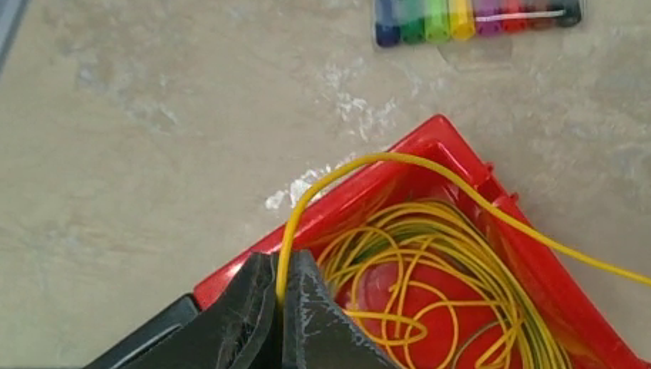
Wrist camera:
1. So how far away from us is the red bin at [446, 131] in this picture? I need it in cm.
About 23.0 cm.
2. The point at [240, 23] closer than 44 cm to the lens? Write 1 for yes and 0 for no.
1
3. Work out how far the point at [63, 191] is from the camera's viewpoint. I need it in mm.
About 344 mm.
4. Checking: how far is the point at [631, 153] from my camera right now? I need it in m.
About 0.291 m.
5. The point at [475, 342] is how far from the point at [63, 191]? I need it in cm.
About 23.6 cm.
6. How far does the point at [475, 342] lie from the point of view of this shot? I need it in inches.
About 11.4 in.
